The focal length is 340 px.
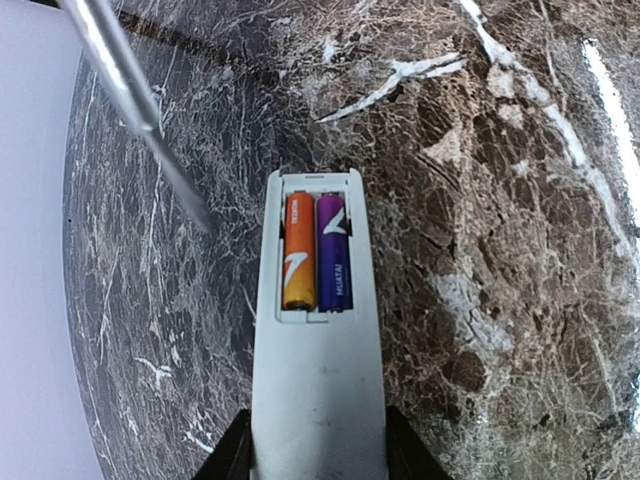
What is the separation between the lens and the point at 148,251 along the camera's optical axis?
255 mm

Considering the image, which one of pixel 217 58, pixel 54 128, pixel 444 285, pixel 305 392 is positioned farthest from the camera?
pixel 54 128

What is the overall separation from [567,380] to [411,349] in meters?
0.063

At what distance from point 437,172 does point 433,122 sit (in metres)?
0.020

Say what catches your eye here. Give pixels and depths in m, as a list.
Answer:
- remote control (318, 391): 0.083 m

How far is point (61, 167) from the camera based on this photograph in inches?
19.76

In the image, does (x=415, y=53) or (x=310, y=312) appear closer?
(x=310, y=312)

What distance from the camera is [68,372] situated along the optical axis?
0.459 m

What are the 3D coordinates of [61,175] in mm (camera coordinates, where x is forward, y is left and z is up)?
(500, 454, 119)

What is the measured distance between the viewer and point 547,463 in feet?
0.294

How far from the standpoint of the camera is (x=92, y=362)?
0.372 meters

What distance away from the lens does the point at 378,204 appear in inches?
5.41

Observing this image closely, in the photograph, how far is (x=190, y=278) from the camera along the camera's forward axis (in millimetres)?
217

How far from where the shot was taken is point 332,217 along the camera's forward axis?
11.6 centimetres

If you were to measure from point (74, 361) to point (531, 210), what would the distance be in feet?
1.992

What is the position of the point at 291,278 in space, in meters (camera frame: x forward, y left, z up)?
(0.103, 0.006, -0.011)

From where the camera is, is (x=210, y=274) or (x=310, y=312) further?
(x=210, y=274)

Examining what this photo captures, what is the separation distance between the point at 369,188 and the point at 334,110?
1.66 inches
